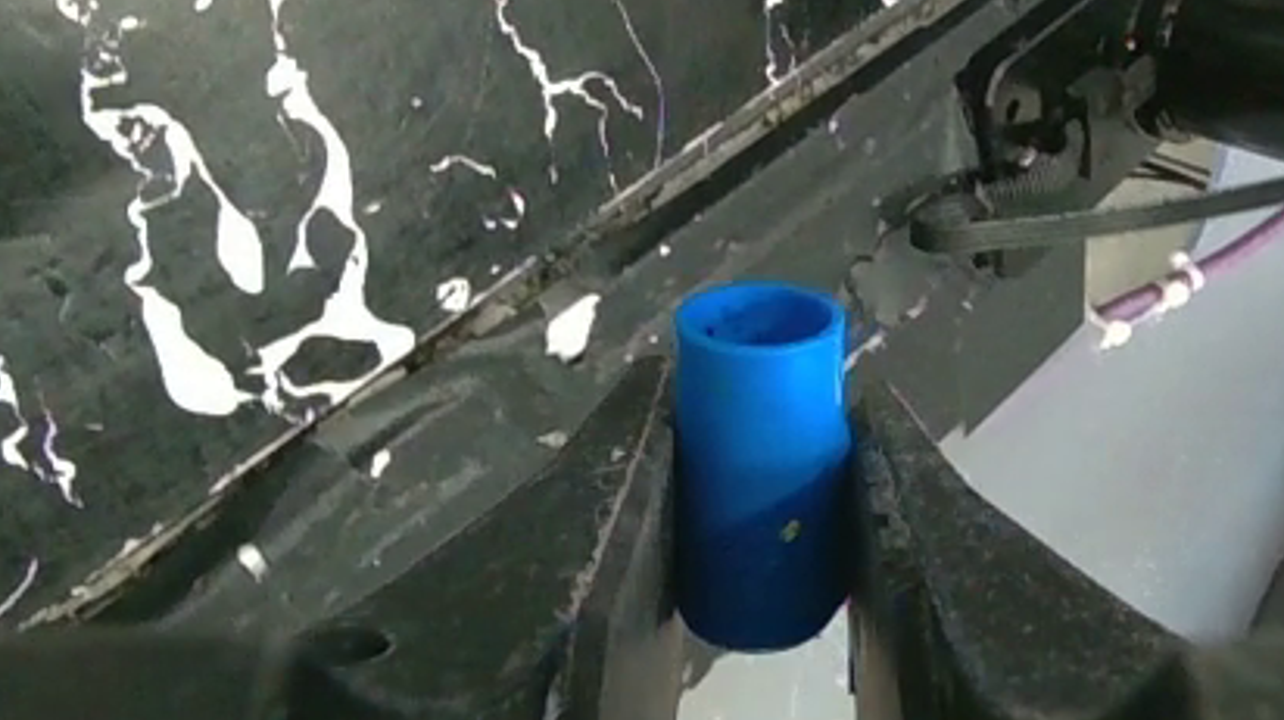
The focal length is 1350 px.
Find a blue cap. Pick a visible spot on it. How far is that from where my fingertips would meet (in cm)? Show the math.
Where the fingertips would meet: pixel (765, 402), depth: about 14.9 cm
Blue cap: pixel (765, 428), depth: about 11.8 cm
Ahead = object depth - fingertip depth = 11.8 - 14.9 = -3.1 cm
Right of the fingertips: about 0.0 cm
Down from the fingertips: about -0.2 cm
Total distance = sqrt(ahead^2 + right^2 + down^2) = sqrt((-3.1)^2 + 0.0^2 + (-0.2)^2) = 3.1 cm
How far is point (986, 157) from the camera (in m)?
0.352
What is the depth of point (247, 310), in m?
0.209
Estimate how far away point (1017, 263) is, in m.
0.382
